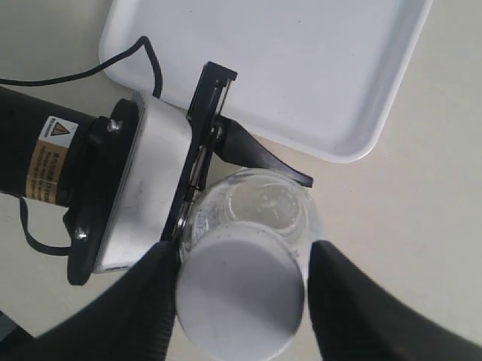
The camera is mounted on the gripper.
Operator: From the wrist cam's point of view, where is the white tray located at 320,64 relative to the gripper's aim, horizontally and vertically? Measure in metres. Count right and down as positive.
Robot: (0.072, -0.044)
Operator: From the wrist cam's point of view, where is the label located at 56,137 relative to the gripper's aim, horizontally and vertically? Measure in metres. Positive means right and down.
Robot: (-0.096, -0.020)
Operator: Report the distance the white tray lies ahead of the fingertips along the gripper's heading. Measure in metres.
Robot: 0.238
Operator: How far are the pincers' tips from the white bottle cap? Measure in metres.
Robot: 0.011
